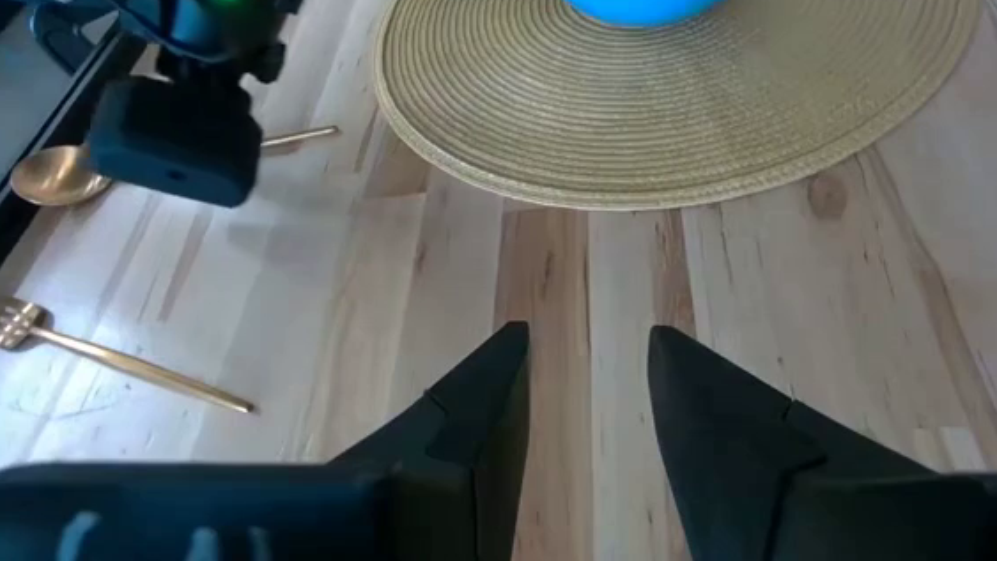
Starting from the centre of the picture, which direction leads toward the thin gold utensil near (x=9, y=317), left or right?

left

If the robot was trying to centre the thin gold utensil near (x=9, y=317), did its aim overshoot to the right?

yes

